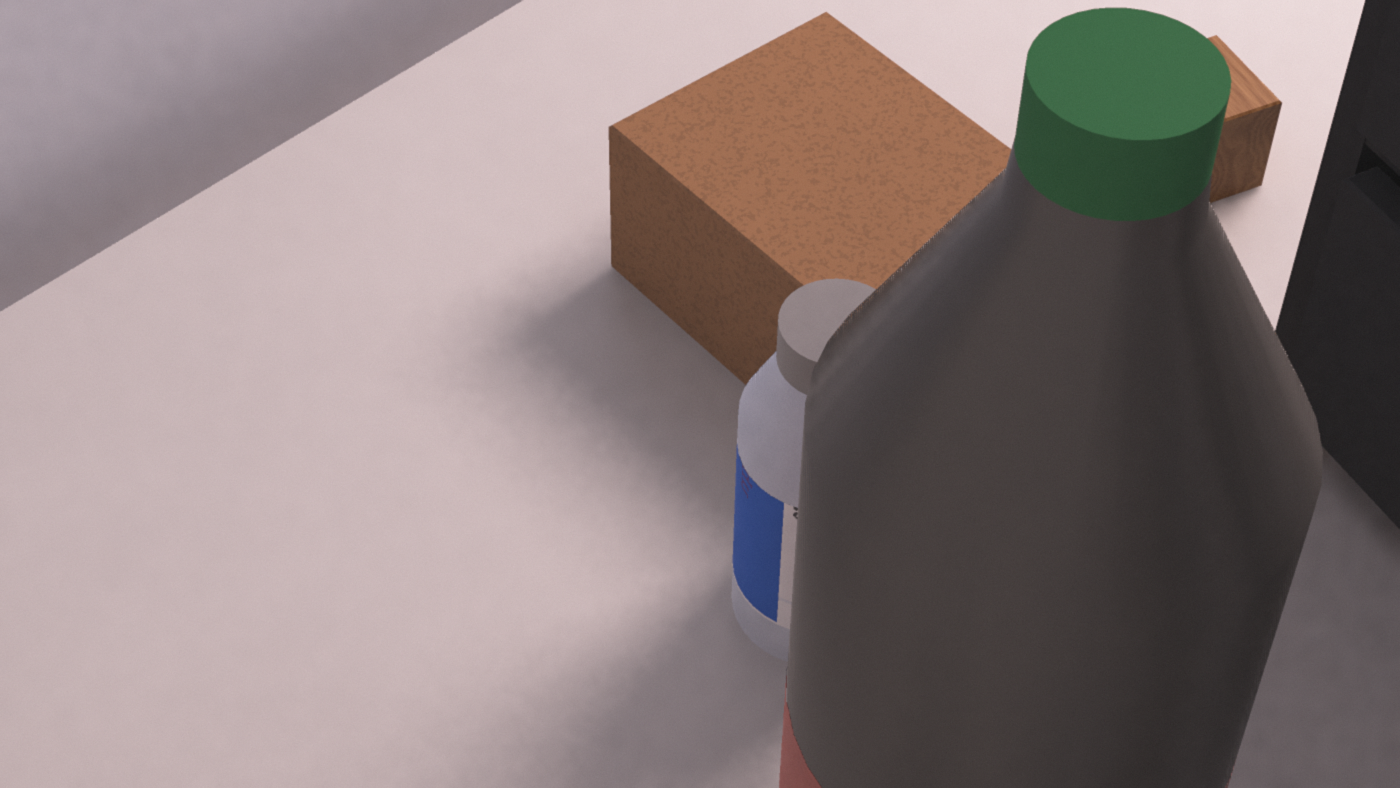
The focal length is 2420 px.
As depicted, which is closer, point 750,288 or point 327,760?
point 327,760

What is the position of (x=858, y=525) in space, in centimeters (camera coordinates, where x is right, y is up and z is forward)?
(2.6, -2.1, 39.4)

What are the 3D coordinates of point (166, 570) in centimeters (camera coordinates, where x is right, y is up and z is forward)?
(-15.1, -5.0, 68.3)

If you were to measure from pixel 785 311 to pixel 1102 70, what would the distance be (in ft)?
0.817

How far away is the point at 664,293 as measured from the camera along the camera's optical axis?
746 mm

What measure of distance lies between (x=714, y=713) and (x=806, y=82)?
0.662 ft

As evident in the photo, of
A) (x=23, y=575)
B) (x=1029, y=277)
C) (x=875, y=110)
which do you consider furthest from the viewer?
(x=875, y=110)

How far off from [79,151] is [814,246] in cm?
25.5

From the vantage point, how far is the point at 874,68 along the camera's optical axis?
0.741m

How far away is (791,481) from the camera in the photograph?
0.609 meters

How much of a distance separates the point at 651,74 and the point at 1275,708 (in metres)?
0.314

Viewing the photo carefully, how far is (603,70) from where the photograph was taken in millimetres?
832

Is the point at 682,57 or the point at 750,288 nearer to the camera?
the point at 750,288

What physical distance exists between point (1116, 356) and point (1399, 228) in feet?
0.966

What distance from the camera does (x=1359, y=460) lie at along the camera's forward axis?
0.685m

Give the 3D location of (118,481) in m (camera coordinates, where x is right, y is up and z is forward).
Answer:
(-0.170, -0.026, 0.705)

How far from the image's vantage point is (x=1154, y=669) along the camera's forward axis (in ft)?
1.288

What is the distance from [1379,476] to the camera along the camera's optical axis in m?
0.679

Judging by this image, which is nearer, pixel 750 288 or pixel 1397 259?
pixel 1397 259

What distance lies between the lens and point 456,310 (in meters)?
0.753

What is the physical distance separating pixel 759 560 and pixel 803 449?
22.7 centimetres

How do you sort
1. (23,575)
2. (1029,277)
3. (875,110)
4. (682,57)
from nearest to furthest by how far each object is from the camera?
(1029,277) → (23,575) → (875,110) → (682,57)

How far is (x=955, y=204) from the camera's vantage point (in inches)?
27.59
